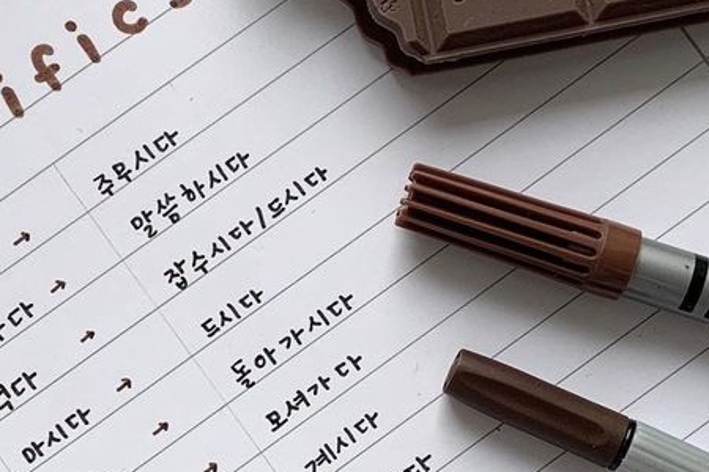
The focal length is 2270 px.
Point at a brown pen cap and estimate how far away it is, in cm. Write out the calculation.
Location: (522, 230)
Opposite edges: (405, 195), (635, 265)
Span in pixels = √((635 − 405)² + (265 − 195)²) = 240 px
Physical span ≈ 3.4 cm
Distance from the camera = focal length × physical span / span in pixels = 2270 × 3.4 / 240 = 32.2 cm
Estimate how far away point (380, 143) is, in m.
0.327
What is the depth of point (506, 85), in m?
0.328
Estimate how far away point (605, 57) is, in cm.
32.8
